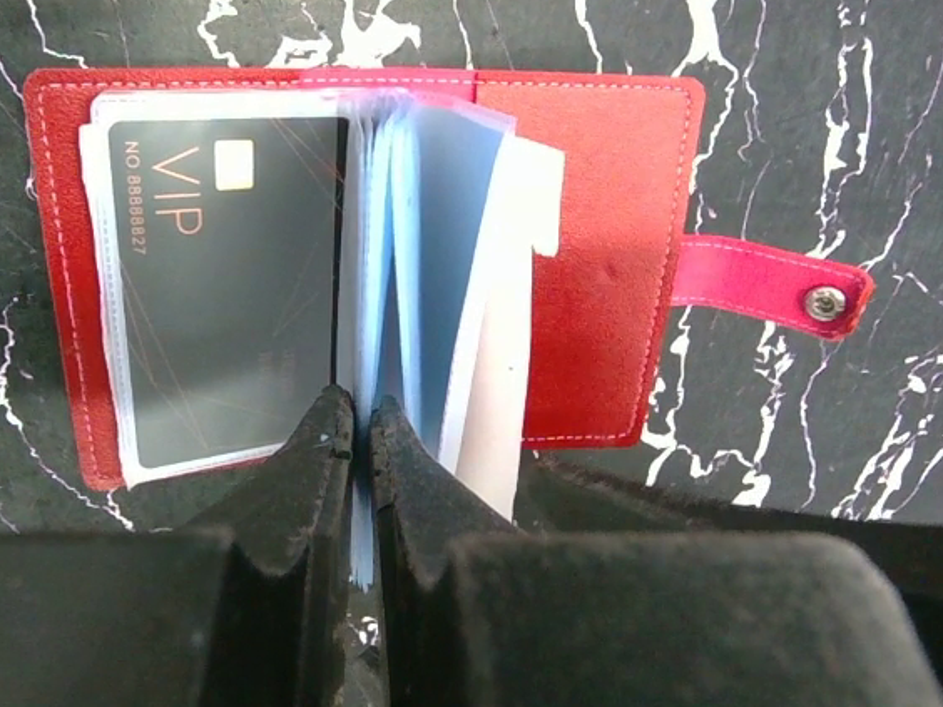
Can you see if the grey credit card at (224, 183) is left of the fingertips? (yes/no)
Yes.
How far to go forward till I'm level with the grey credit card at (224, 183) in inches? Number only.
1.8
